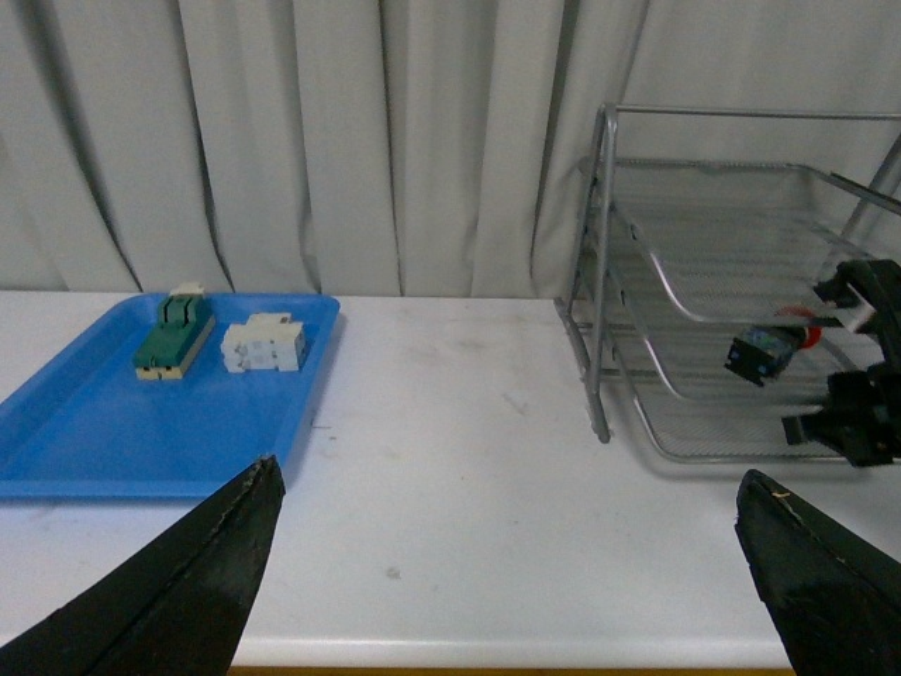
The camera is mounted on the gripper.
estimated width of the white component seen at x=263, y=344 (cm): 8
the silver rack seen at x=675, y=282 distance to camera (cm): 38
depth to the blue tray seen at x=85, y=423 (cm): 52
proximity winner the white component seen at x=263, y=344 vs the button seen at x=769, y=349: button
